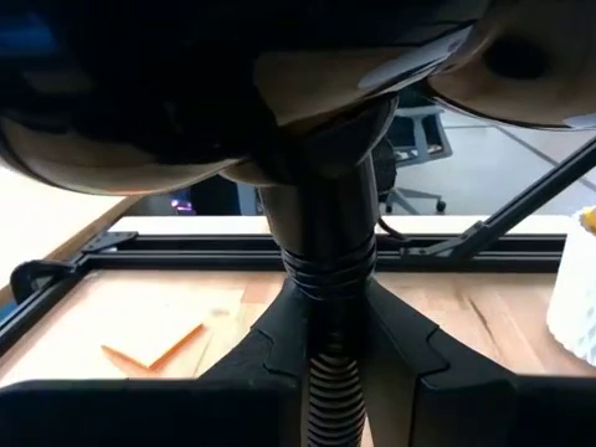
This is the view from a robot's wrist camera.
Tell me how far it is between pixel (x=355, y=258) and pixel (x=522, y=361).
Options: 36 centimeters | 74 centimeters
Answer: 36 centimeters
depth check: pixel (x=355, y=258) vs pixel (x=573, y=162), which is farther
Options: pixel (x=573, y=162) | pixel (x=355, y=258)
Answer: pixel (x=573, y=162)
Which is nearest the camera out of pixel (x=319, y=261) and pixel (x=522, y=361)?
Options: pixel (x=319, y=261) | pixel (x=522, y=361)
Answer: pixel (x=319, y=261)
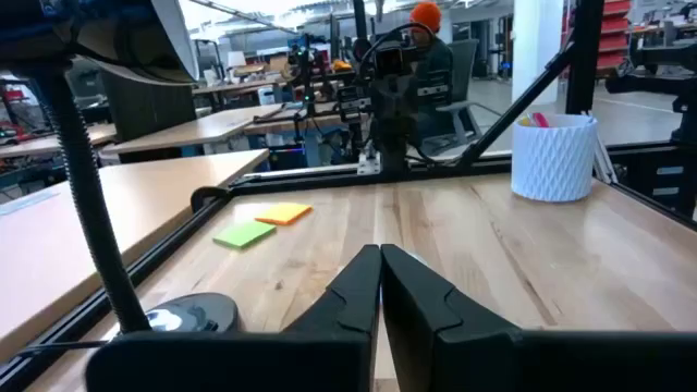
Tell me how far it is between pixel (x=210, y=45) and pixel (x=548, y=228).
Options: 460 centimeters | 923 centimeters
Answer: 460 centimeters
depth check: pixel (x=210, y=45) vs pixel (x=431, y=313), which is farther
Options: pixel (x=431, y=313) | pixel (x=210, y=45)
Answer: pixel (x=210, y=45)
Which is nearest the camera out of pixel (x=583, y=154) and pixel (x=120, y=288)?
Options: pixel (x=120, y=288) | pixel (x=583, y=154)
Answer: pixel (x=120, y=288)
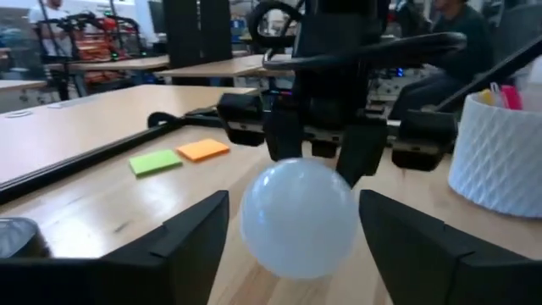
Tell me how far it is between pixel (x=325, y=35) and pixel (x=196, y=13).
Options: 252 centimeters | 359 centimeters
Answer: 252 centimeters
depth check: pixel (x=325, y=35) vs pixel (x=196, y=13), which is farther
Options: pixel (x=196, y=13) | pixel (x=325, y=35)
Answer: pixel (x=196, y=13)
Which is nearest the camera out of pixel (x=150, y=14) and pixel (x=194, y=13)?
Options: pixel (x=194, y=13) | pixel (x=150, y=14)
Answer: pixel (x=194, y=13)
